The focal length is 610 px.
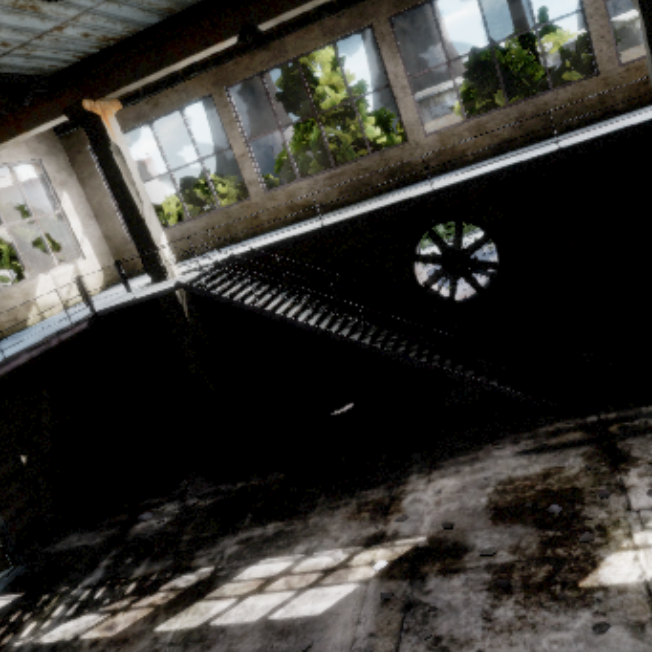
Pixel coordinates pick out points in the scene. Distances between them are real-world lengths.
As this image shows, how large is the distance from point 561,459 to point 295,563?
4.19m

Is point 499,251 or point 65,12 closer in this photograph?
point 65,12

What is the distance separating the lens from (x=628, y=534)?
721 cm

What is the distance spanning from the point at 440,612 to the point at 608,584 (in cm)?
188

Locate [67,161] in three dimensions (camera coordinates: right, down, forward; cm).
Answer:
(-667, -429, 1590)

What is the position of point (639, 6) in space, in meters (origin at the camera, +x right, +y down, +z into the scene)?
(4.84, -4.92, 9.09)

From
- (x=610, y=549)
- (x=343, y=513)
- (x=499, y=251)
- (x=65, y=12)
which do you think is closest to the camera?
(x=610, y=549)

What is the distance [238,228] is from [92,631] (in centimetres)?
931

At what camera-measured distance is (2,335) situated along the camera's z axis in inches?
507

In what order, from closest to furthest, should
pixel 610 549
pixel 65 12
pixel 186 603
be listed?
pixel 610 549, pixel 186 603, pixel 65 12

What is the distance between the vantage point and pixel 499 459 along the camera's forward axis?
9636 mm

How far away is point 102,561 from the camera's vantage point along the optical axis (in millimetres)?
11225

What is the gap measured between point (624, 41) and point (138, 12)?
2142 inches

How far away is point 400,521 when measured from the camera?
9064 millimetres

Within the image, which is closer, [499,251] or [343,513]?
[343,513]

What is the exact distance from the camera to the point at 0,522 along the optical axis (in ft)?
39.3

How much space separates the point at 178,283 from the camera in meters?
11.2

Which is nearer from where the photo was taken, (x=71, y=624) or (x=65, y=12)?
(x=71, y=624)

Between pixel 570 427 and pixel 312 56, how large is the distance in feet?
80.2

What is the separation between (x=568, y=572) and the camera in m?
7.00

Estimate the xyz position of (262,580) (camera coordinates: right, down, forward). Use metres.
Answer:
(-0.89, 3.63, 8.96)

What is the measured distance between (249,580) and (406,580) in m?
2.49

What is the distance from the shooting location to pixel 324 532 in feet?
31.3
